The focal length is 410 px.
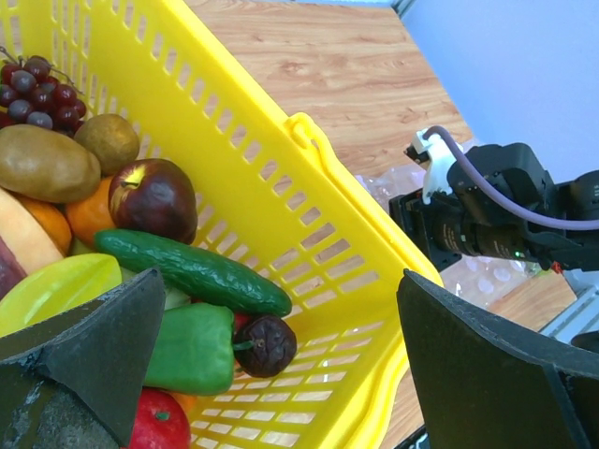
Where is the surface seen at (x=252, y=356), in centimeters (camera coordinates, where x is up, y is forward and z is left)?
(-10.1, 30.4, 3.6)

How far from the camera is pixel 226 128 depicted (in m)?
0.30

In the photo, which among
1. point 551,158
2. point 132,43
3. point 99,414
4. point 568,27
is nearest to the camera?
point 99,414

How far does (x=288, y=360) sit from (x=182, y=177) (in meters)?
0.17

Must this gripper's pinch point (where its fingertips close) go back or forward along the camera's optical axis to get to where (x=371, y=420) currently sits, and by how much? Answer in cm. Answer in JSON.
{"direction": "forward", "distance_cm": 5.8}

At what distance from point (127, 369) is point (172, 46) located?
0.25 m

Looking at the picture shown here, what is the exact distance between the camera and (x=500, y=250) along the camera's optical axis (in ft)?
1.32

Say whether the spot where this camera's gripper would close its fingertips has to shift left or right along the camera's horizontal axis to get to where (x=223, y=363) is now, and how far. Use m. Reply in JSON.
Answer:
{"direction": "left", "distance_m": 0.046}

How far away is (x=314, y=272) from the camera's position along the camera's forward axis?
1.053ft

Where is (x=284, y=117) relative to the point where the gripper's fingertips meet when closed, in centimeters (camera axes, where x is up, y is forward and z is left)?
(9.2, 12.9, 0.3)

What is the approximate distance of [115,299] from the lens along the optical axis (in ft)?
0.34

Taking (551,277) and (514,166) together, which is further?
(551,277)

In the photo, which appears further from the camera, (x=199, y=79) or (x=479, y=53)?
(x=479, y=53)

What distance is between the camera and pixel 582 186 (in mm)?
362

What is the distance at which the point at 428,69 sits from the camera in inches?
34.02

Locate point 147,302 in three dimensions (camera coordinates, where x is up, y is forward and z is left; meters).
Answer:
(-0.025, 0.126, 0.048)

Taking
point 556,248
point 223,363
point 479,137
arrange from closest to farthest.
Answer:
point 223,363, point 556,248, point 479,137

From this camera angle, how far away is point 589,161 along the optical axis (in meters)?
0.75

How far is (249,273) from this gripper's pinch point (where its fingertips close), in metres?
0.19

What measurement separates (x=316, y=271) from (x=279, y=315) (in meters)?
0.05

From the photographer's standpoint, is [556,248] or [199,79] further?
[556,248]

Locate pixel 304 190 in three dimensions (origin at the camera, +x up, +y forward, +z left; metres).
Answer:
(0.024, 0.288, -0.003)

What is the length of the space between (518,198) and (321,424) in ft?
0.87

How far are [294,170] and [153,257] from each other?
123 mm

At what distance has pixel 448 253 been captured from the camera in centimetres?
47.6

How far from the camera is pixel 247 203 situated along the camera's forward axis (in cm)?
33.1

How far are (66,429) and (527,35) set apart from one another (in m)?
0.93
